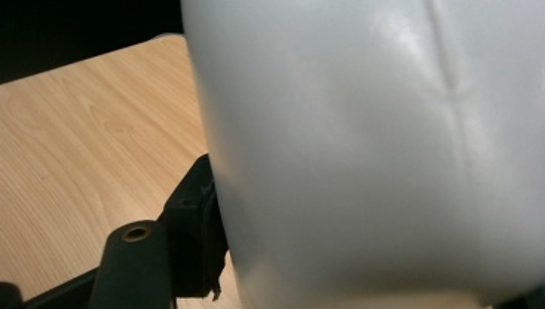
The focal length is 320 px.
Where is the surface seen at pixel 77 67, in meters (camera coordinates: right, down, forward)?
(-0.270, -0.121, 0.460)

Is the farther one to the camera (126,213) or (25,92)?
(25,92)

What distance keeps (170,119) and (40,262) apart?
0.651 feet

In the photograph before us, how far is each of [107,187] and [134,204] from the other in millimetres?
35

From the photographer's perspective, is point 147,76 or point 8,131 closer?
point 8,131

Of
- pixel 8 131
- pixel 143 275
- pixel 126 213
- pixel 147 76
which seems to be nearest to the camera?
pixel 143 275

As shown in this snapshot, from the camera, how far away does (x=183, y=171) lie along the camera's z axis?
1.159 ft

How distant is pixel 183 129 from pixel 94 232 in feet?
0.50

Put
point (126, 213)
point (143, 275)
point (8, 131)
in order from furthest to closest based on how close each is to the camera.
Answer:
point (8, 131) > point (126, 213) > point (143, 275)

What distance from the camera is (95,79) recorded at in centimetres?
44.7

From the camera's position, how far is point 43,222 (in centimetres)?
29.7

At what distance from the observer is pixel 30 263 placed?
271 millimetres

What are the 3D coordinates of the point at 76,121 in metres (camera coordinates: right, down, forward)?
(-0.230, -0.039, 0.389)

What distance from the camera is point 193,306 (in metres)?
0.26

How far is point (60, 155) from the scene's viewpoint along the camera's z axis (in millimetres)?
351

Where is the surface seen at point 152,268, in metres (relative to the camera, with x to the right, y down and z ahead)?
(-0.023, 0.022, 0.063)

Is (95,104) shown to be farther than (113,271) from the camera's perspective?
Yes

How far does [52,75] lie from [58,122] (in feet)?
0.34

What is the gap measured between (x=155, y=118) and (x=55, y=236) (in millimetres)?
171

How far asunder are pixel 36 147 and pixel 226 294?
26.1cm

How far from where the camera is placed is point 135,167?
35.1 cm

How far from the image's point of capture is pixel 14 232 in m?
0.29

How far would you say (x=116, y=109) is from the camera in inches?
16.15
